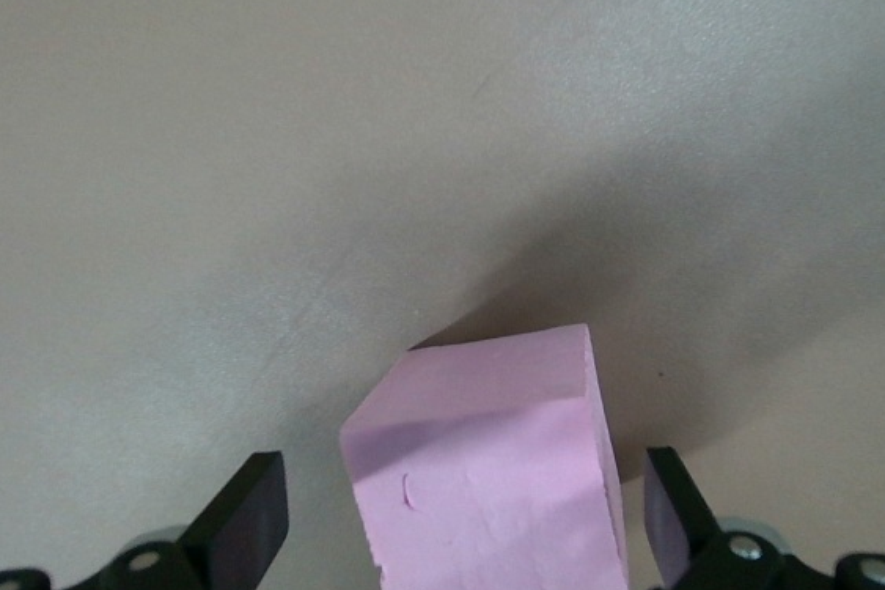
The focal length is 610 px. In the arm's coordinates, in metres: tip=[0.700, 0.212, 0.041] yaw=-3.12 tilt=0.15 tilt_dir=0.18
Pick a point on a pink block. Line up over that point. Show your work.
Pink block: at (480, 460)
Spot straight below the gripper: (466, 456)
Error right in the picture ≈ 0.007 m
Error up in the picture ≈ 0.012 m
Picture right, in the arm's axes = (cos(yaw), sin(yaw)) = (cos(-3.12), sin(-3.12)) = (-1.000, -0.022)
Picture up, in the arm's axes = (-sin(yaw), cos(yaw)) = (0.022, -1.000)
Move = error right × picture right + error up × picture up = 0.007 × (-1.000, -0.022) + 0.012 × (0.022, -1.000) = (-0.007, -0.012) m
Goal = tip + move = (0.700, 0.212) + (-0.007, -0.012) = (0.693, 0.200) m
Length of the move = √((-0.007)² + (-0.012)²) = 0.014 m
Lined up to begin with (within 0.02 m)? 0.014 < 0.02, so yes
